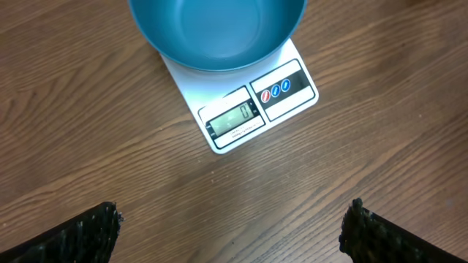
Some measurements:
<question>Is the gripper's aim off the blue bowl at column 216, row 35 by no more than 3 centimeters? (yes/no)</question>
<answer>No.</answer>
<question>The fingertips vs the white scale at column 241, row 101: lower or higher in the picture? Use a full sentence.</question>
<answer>In the picture, the fingertips appear lower than the white scale at column 241, row 101.</answer>
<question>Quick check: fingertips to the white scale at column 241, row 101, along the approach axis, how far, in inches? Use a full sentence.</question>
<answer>For the fingertips to be even with the white scale at column 241, row 101, the arm must advance 8.3 inches.</answer>
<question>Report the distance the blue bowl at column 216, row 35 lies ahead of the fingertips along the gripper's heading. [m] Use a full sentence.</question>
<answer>The along-axis distance from the fingertips to the blue bowl at column 216, row 35 works out to 0.233 meters.</answer>
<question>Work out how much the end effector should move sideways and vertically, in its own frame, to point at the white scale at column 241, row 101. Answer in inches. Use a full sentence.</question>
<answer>Aligning the claw with the white scale at column 241, row 101 in the end effector's frame takes 0.3 inches to the right and 0.9 inches down.</answer>
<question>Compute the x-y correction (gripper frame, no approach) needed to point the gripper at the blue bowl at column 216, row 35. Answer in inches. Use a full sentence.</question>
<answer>The alignment correction needed for the blue bowl at column 216, row 35 in the gripper frame is 0.8 inches to the left and 2.0 inches up.</answer>
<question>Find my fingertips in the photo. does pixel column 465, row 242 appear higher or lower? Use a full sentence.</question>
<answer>In the photo, pixel column 465, row 242 appears lower than the fingertips.</answer>
